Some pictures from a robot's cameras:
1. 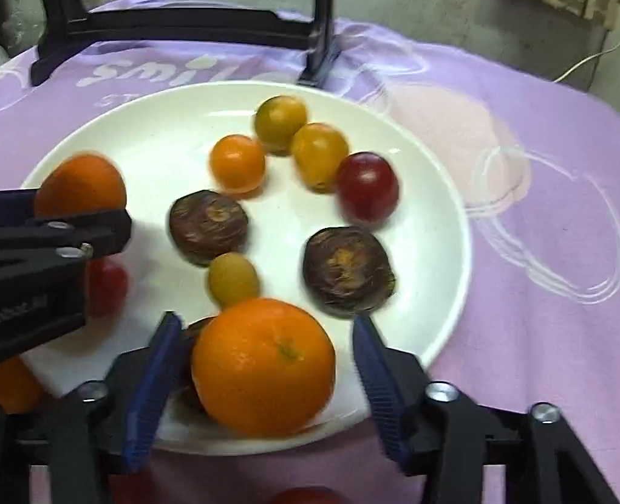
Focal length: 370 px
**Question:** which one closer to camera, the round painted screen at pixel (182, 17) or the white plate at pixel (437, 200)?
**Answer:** white plate

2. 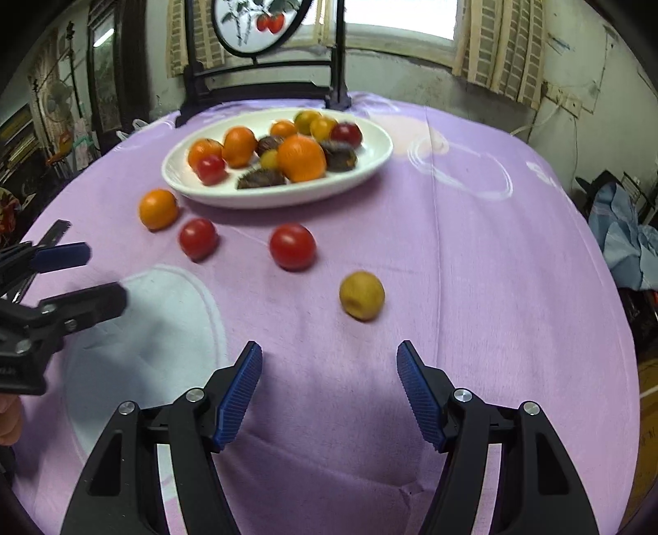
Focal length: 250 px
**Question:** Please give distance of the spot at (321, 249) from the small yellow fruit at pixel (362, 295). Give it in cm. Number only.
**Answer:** 6.1

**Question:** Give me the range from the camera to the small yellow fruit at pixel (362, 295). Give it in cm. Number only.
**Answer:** 13.6

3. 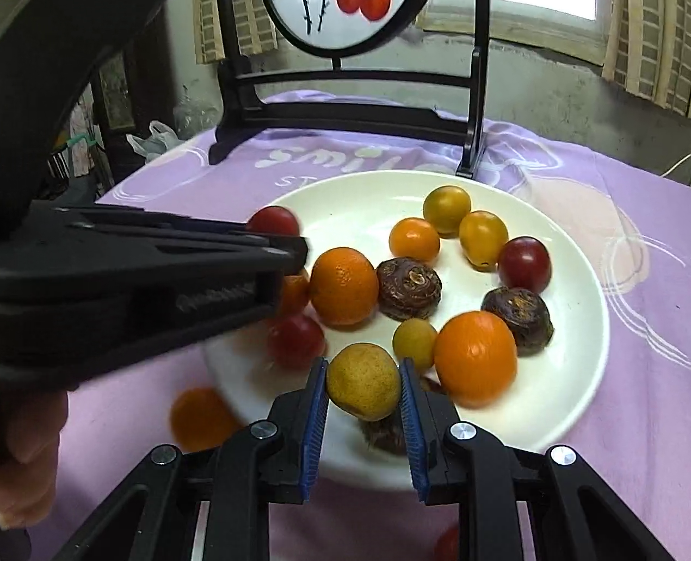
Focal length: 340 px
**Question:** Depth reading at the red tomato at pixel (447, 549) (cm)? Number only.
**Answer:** 10.1

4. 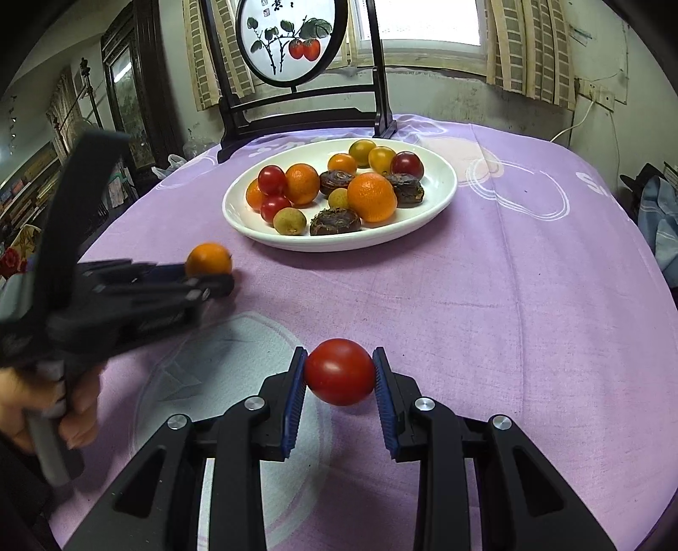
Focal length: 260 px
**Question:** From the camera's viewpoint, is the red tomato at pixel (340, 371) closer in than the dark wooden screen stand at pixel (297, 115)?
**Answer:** yes

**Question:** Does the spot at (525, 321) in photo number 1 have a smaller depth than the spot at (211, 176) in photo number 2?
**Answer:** yes

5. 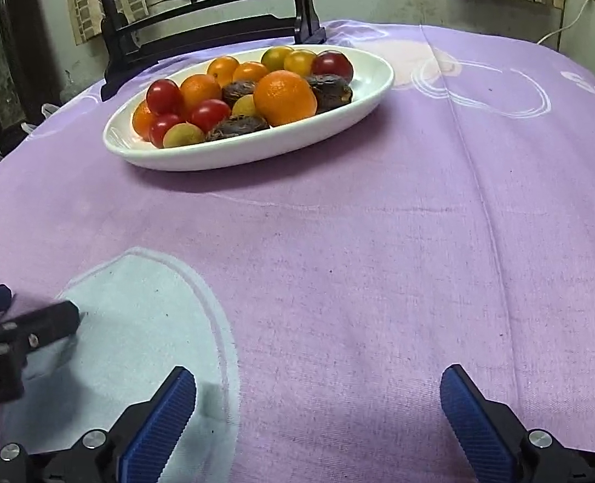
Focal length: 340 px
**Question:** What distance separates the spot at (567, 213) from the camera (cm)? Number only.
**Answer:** 15.3

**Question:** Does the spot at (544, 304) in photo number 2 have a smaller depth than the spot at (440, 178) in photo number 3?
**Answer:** yes

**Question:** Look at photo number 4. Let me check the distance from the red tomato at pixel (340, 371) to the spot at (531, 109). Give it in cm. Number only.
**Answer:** 114.6

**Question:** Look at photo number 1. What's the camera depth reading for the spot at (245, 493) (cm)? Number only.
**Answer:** 12.9

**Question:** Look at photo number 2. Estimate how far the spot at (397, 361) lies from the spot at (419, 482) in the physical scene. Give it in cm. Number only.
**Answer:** 6.7

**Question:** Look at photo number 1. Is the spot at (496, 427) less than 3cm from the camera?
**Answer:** no

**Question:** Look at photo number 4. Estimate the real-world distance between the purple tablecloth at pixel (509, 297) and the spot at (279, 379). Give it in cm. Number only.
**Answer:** 17.0

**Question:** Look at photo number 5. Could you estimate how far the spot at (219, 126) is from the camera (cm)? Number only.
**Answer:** 21.3

